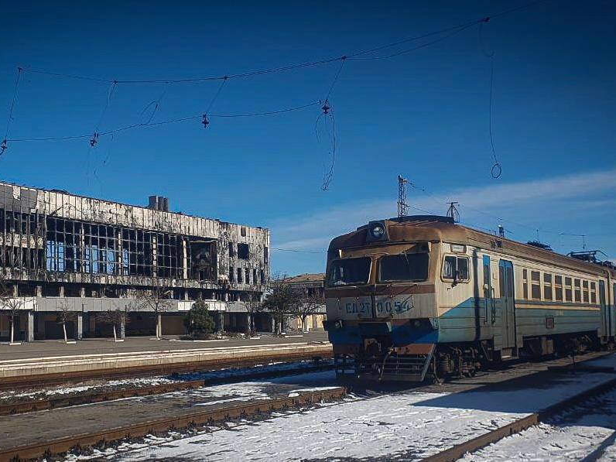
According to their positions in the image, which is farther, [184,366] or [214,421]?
[184,366]

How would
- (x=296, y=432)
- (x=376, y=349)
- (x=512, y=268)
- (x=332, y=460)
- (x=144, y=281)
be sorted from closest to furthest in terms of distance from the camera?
(x=332, y=460) < (x=296, y=432) < (x=376, y=349) < (x=512, y=268) < (x=144, y=281)

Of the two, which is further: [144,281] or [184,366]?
[144,281]

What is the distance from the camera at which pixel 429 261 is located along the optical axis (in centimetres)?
1554

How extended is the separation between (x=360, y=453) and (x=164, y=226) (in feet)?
225

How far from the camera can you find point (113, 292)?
70.2 m

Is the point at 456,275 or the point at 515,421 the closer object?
the point at 515,421

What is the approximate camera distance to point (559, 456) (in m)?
9.46

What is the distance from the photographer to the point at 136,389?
16141 mm

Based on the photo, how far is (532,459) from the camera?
30.4 ft

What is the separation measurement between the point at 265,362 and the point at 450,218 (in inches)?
445

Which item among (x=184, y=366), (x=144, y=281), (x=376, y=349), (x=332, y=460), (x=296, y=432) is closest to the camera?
(x=332, y=460)

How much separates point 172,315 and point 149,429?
67.4m

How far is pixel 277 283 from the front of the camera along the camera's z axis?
69911 millimetres

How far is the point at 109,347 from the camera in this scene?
4225 centimetres

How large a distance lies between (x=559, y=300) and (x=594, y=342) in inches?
299

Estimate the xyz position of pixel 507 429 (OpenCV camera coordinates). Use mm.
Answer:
(2899, 2908, 10750)

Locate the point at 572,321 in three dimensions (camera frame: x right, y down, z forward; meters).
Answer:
(8.33, 2.87, 23.43)

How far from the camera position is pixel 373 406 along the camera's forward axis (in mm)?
13599

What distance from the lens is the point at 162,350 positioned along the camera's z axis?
37.8m

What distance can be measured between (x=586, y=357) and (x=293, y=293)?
139ft

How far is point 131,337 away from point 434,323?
55.9m

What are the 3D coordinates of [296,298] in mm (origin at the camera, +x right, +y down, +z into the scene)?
(-1141, 6255, 66792)
